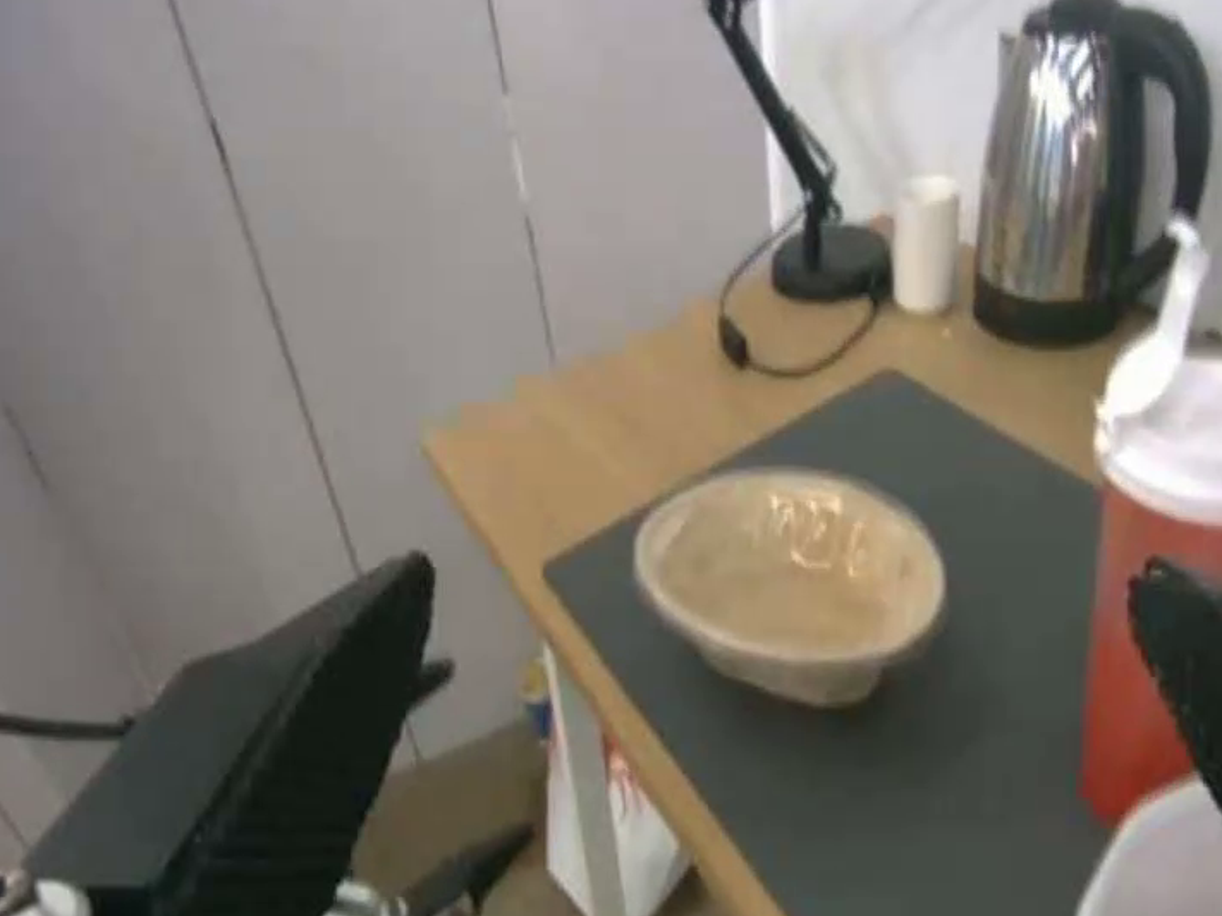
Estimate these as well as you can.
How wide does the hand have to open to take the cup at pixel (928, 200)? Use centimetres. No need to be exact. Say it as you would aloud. seven centimetres
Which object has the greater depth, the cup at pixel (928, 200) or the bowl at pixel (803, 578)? the cup
